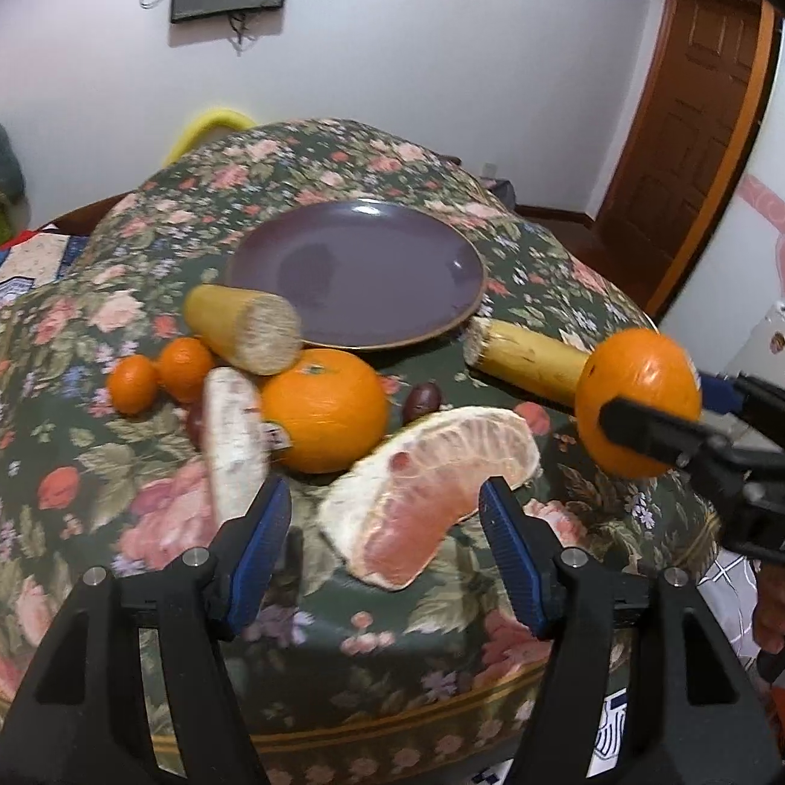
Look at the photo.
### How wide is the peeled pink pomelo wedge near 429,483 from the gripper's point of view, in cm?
roughly 4.9 cm

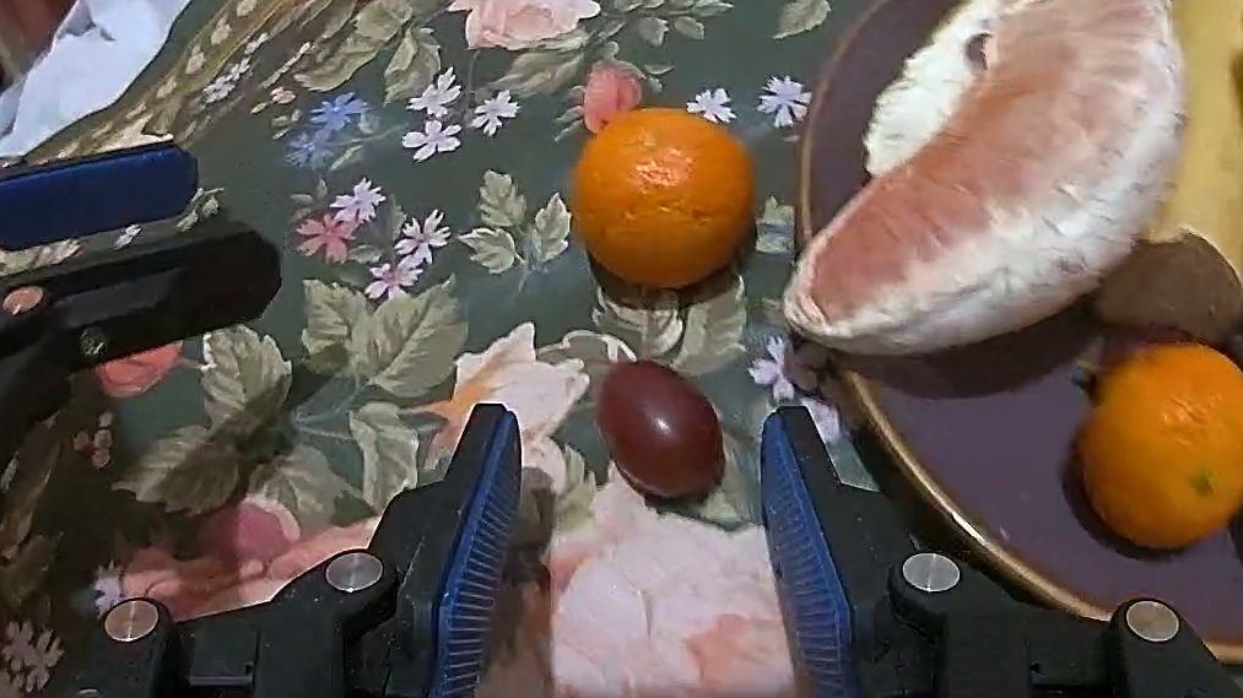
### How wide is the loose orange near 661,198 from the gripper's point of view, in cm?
roughly 3.6 cm

